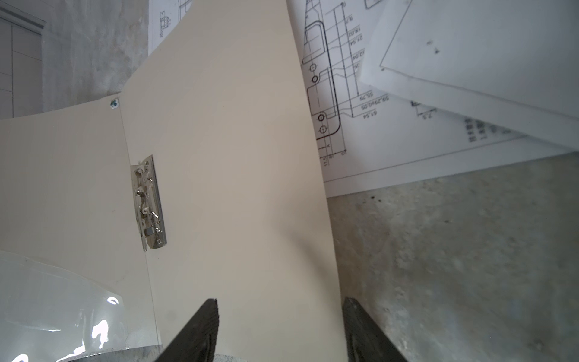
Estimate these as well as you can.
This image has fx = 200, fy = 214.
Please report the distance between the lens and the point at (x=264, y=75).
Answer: 0.14 m
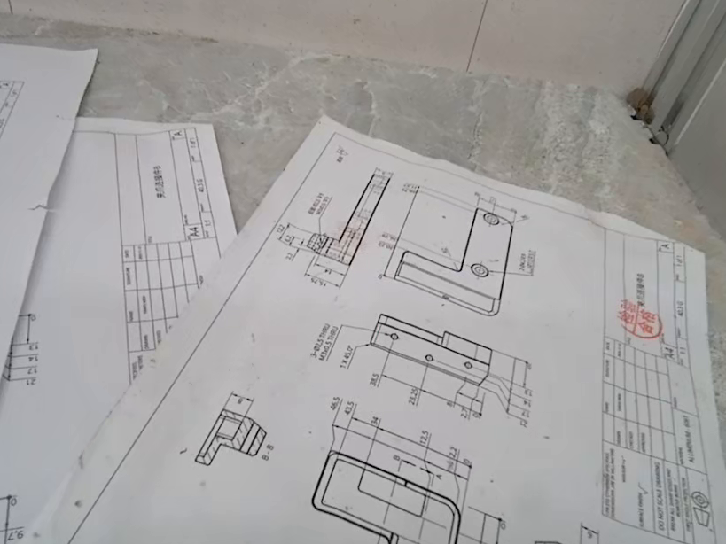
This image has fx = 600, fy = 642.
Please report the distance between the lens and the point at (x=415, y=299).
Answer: 0.25 m
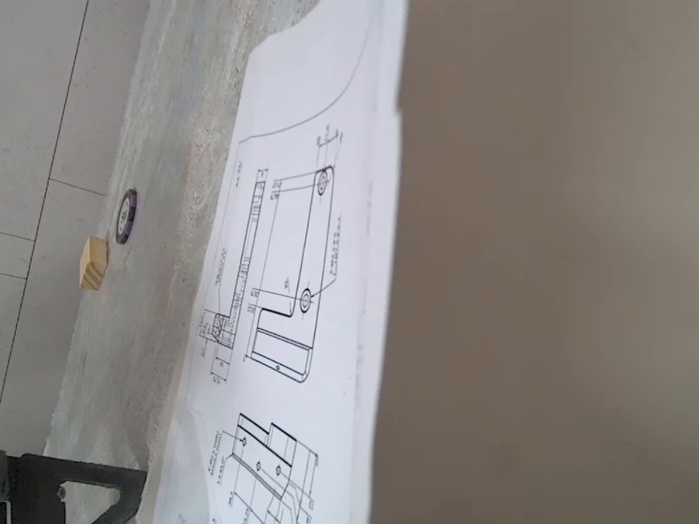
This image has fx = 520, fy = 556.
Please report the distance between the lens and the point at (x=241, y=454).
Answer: 0.17 m
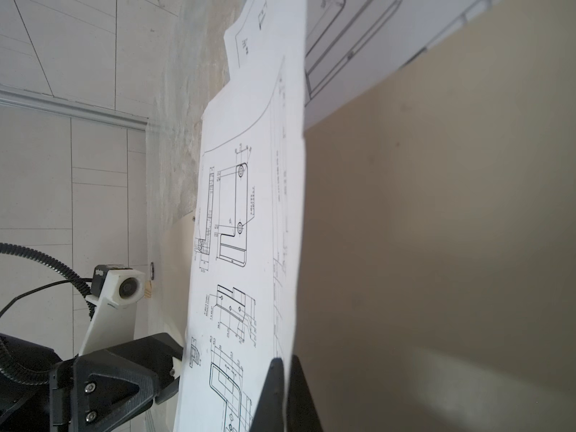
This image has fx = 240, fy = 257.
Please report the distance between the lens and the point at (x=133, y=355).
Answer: 0.19 m
